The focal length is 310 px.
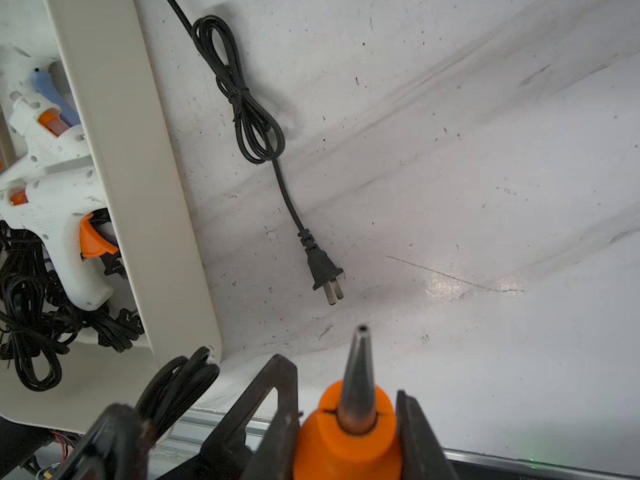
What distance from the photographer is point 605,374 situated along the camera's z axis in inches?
7.93

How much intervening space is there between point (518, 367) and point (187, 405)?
231 mm

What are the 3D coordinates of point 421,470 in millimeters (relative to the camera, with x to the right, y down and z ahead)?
(22, 46, 66)

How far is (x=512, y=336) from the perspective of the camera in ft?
0.712

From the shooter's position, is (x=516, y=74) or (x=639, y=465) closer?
(x=516, y=74)

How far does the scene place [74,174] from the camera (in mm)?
241

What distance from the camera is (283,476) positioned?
70mm

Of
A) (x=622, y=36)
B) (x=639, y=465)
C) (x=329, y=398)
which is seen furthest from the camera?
(x=639, y=465)

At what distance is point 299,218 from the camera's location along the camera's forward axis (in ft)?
0.818

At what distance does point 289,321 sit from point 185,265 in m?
0.096

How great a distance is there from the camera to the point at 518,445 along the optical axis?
0.786ft

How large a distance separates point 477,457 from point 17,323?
41.8 centimetres

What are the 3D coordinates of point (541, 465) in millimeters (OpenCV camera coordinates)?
(180, 171, 238)

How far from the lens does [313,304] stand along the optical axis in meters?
0.268

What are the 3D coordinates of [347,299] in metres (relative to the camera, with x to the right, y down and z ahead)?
(0.024, 0.046, 0.256)

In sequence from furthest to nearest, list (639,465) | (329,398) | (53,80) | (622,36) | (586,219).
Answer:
(53,80) > (639,465) > (586,219) > (622,36) > (329,398)

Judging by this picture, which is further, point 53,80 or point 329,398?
point 53,80

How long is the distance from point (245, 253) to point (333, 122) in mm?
128

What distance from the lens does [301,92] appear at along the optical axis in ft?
0.723

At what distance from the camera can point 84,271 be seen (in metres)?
0.284

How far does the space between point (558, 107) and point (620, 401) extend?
198 mm
